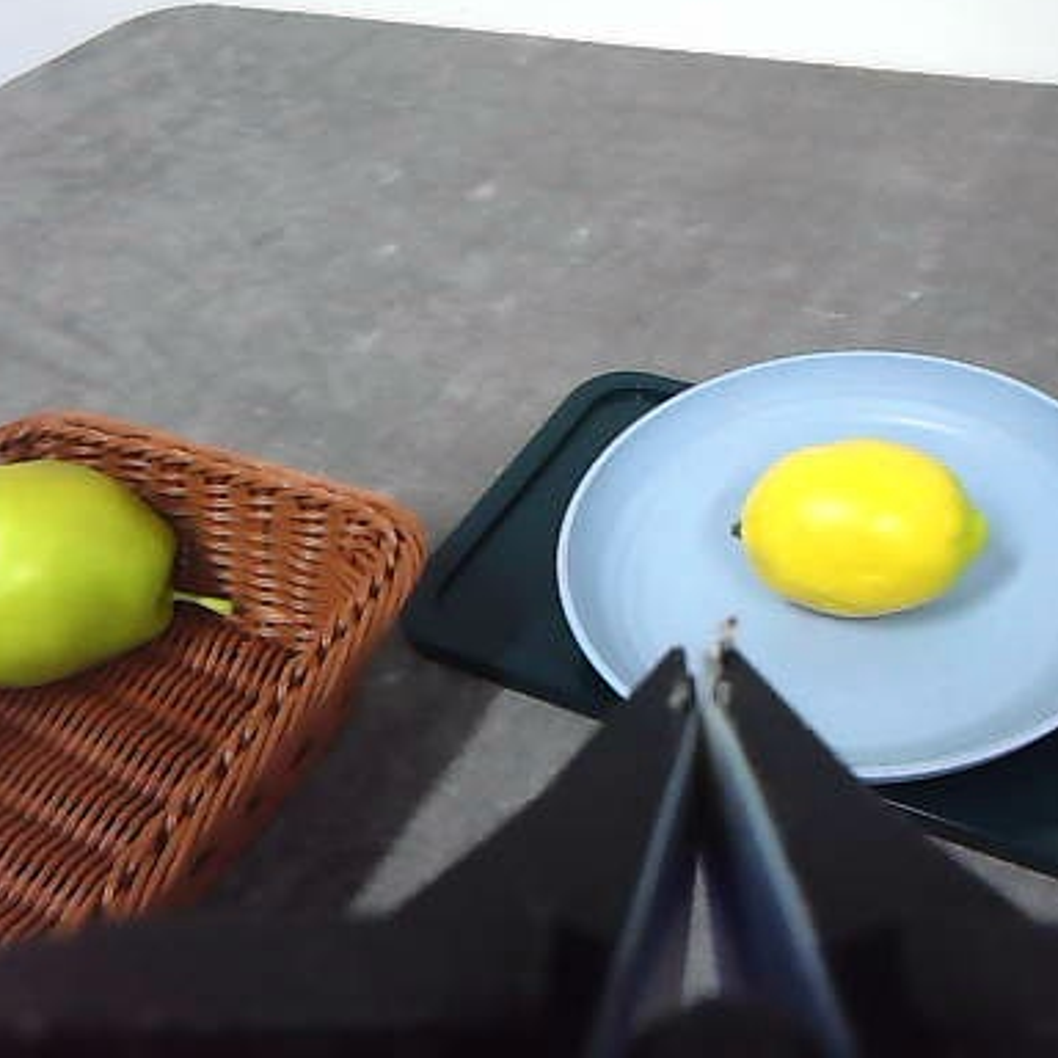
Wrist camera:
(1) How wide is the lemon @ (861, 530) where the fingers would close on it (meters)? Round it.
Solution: My estimate is 0.08 meters.
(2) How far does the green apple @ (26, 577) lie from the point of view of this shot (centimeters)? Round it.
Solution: Maybe 38 centimeters.
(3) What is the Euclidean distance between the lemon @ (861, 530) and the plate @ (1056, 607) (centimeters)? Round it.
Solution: Looks like 8 centimeters.
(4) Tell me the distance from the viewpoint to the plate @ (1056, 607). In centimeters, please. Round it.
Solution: About 41 centimeters from the camera.
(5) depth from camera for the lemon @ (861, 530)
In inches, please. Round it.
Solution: About 15 inches from the camera.
